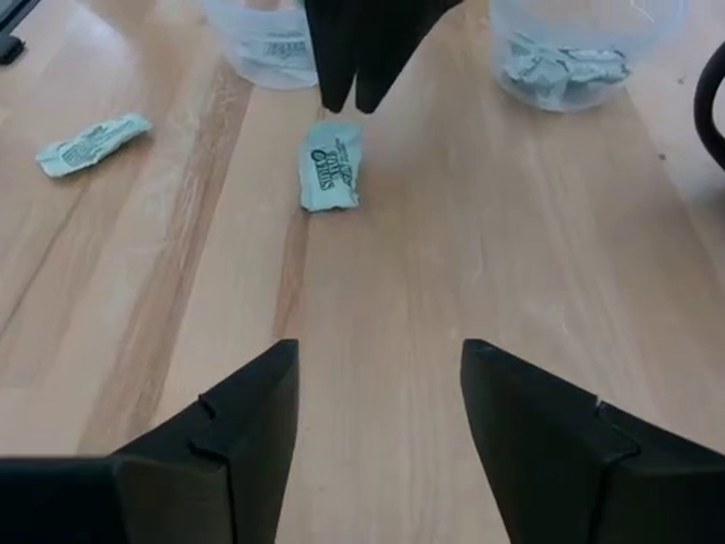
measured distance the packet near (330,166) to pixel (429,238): 6.5 cm
